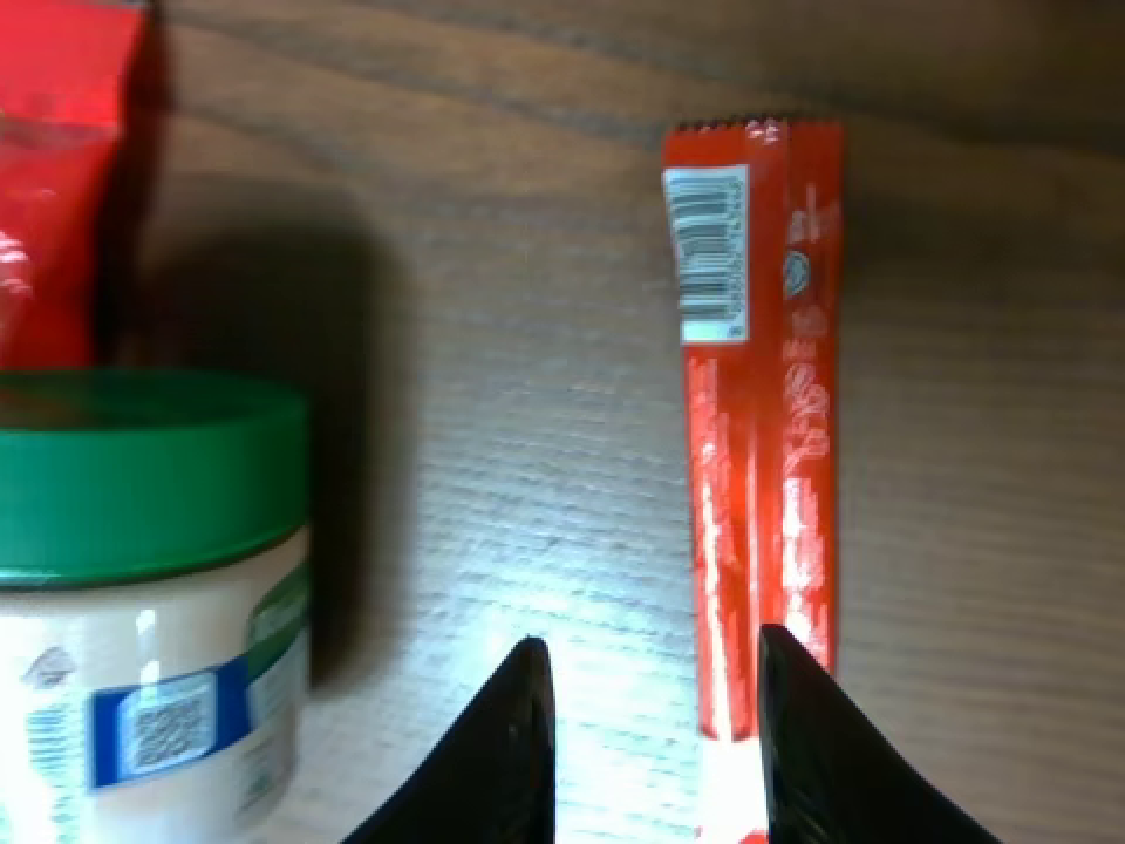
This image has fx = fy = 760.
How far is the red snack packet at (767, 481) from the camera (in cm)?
15.1
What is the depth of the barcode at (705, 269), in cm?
14.1
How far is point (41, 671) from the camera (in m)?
0.11
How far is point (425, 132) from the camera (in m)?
0.15
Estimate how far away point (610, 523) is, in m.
0.16
